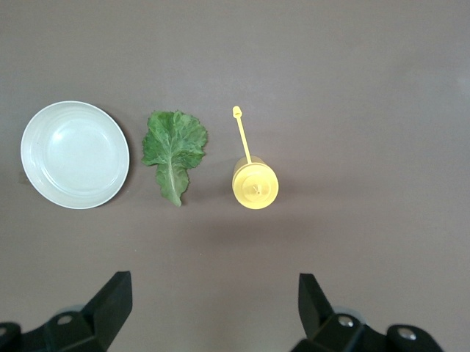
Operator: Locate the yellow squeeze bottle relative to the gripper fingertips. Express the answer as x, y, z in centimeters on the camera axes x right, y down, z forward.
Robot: [3.5, -4.9, 21.0]
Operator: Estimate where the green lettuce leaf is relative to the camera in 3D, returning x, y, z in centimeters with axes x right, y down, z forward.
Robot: [-11.3, -6.9, 52.0]
